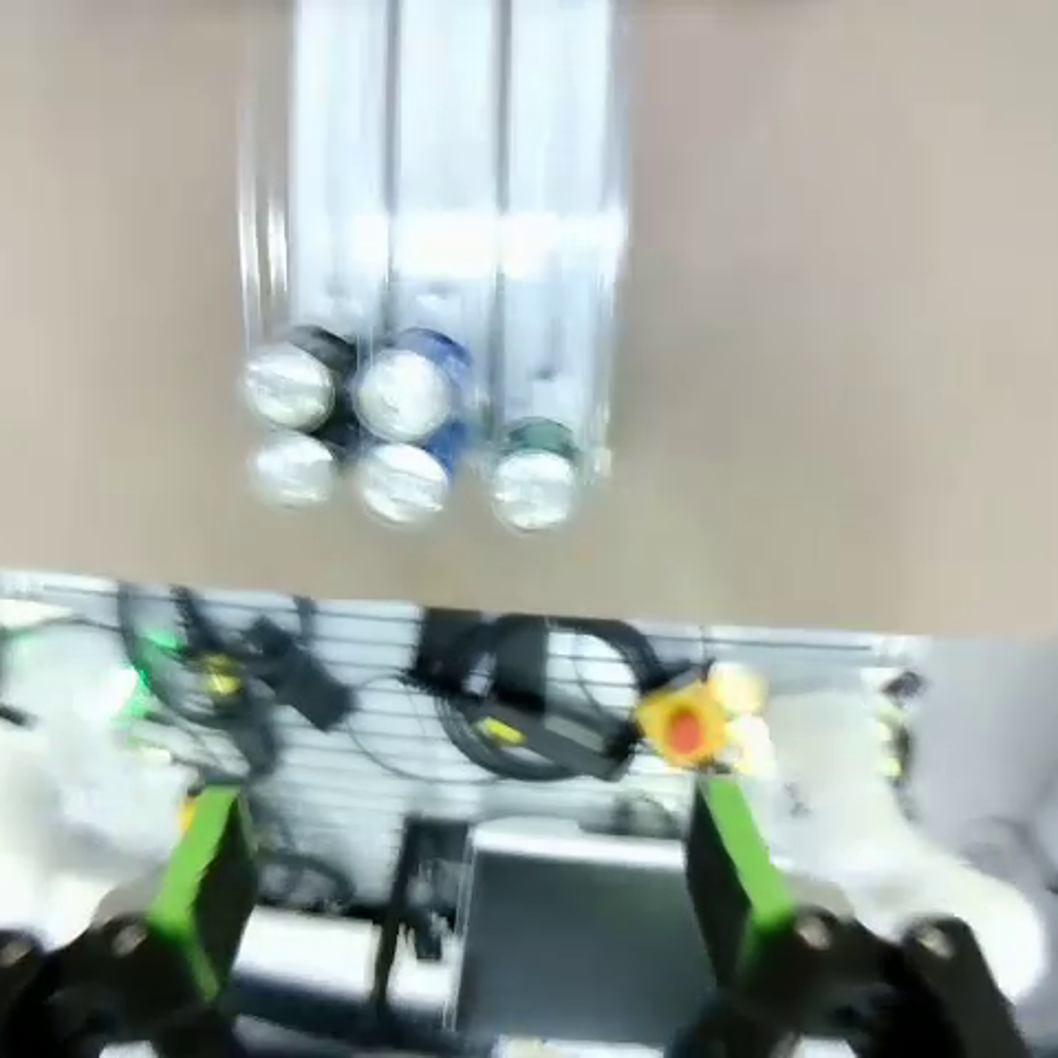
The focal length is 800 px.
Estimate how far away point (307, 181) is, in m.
0.510
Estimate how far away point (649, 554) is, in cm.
60.8
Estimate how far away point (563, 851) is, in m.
0.850
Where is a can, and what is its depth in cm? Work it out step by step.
Location: (415, 384)
Endpoints: (382, 349), (444, 423)
Size in pixels = sqrt((444 - 382)**2 + (423 - 349)**2) = 97 px
Real size ~ 5.4 cm
Depth = focal length * real size / size in pixels = 800 * 5.4 / 97 = 44.5 cm
